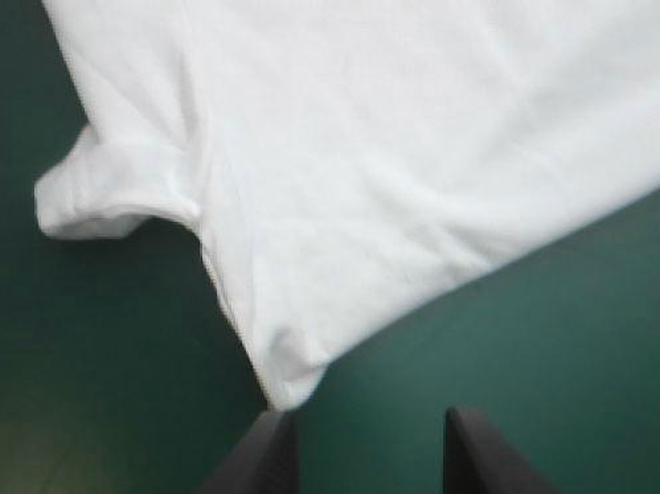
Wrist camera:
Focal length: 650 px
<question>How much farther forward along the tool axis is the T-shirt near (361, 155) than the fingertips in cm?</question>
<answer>17.2 cm</answer>
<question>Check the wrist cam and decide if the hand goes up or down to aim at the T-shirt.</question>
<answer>up</answer>
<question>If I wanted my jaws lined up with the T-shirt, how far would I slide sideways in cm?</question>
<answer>0.2 cm left</answer>
